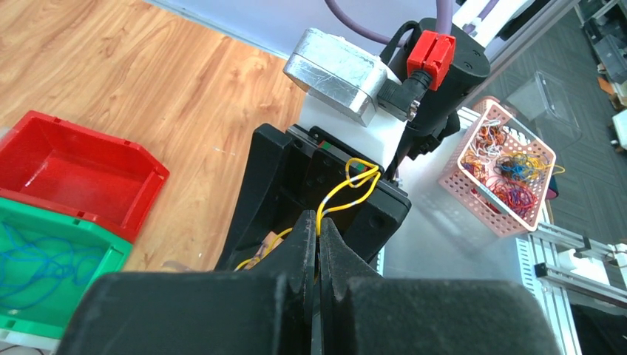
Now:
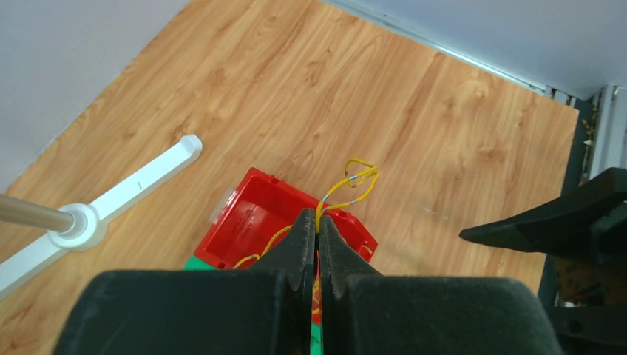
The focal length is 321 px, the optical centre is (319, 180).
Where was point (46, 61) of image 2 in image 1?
out of view
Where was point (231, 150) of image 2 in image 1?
[16, 110]
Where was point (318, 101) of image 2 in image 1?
[114, 70]
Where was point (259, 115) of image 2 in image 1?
[48, 79]
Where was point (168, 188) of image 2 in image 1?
out of view
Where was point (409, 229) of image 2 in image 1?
[202, 164]
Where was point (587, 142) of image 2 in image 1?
hidden
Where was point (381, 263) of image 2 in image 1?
[178, 191]
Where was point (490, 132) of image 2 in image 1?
[268, 93]
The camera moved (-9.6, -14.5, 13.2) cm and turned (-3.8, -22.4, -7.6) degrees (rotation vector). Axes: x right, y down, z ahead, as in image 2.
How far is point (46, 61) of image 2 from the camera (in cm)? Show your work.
Match in image 1: out of view, so can't triangulate
Depth by eye ≈ 40.7 cm
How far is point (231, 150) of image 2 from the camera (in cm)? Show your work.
Match in image 1: (16, 110)
Lens distortion: small
Without the rotation = (16, 110) rotated by (3.8, 22.4, 7.6) degrees = (203, 81)
Shift in y = 81 - 150 = -69 px
Pixels from centre = 81 - 180 = -99 px
Depth = (focal length * move down - pixels from centre * move ahead) / shift = (321 * (-14.5) - (-99) * 13.2) / (-69) = (-4654.5 - (-1306.8)) / (-69) = -3347.7 / (-69) = 48.5 cm
